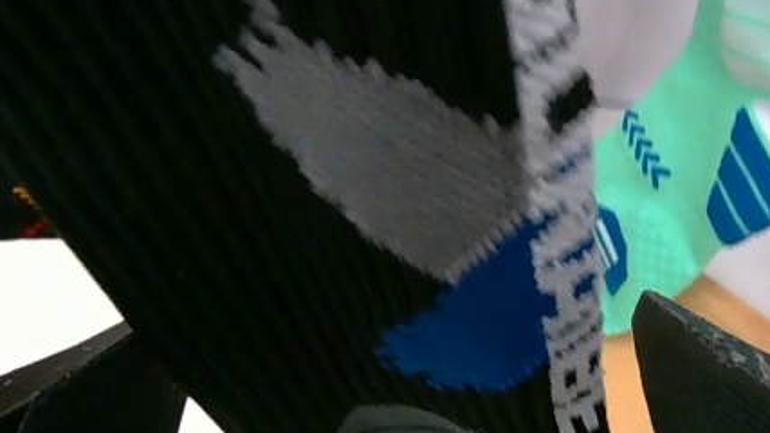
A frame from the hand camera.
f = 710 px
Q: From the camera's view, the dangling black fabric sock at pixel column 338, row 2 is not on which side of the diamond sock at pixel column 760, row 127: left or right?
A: Right
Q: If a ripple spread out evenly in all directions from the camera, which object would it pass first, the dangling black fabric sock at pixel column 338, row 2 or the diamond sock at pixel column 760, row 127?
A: The dangling black fabric sock
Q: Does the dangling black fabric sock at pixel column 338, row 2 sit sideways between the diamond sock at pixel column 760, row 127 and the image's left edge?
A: Yes
